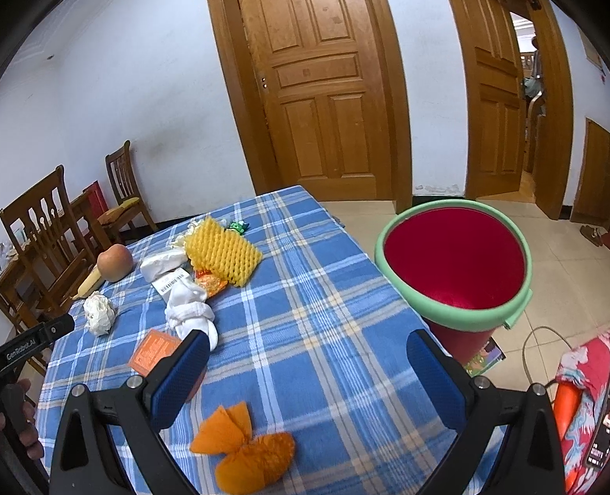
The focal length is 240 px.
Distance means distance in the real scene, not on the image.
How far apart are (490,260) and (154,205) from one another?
2184 millimetres

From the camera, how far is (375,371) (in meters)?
0.16

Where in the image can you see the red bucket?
[458, 265]

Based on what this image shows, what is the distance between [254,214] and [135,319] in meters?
0.28

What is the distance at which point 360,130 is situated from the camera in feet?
4.47

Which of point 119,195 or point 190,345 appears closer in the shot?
point 190,345

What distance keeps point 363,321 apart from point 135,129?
6.658 feet

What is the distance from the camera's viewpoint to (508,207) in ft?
4.14

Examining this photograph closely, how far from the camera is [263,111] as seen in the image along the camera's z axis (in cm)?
140.2

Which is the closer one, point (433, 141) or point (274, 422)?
point (274, 422)

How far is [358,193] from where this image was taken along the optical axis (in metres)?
1.61

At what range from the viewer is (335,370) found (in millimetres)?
169

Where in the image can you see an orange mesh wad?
(248, 452)

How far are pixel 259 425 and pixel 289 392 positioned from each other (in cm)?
3.6

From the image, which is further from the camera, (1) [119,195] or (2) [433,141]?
(1) [119,195]

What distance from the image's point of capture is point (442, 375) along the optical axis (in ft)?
0.22

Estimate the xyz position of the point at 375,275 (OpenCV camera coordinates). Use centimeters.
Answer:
(7.5, 3.0, 24.8)

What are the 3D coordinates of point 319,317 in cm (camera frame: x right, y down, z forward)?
(1.4, 6.5, 21.7)

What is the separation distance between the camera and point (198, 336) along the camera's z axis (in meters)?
0.09
